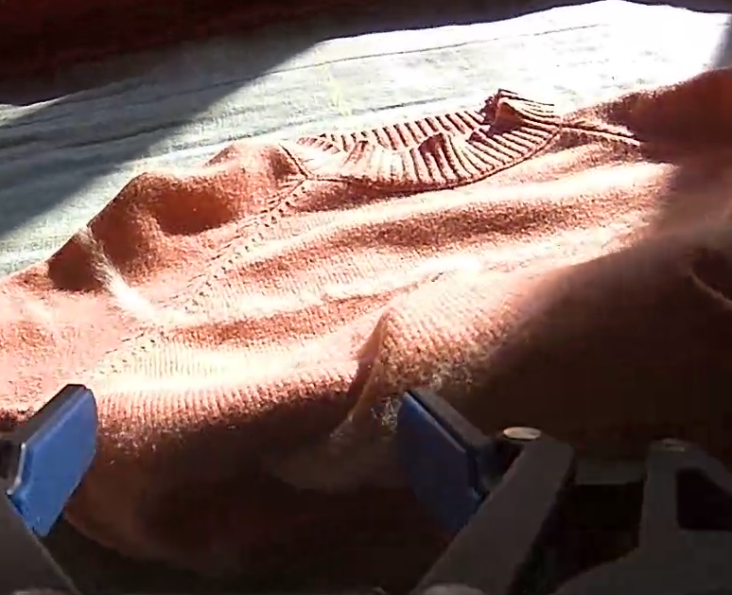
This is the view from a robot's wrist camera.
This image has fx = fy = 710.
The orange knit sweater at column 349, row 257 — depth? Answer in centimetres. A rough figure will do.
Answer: 36
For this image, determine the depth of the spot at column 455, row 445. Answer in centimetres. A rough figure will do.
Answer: 11
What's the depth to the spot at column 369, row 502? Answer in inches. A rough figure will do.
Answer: 8
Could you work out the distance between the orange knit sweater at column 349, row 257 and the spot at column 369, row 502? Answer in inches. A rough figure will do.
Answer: 7
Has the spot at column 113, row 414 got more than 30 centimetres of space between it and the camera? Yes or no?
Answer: No
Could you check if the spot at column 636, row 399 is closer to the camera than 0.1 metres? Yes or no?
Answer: No
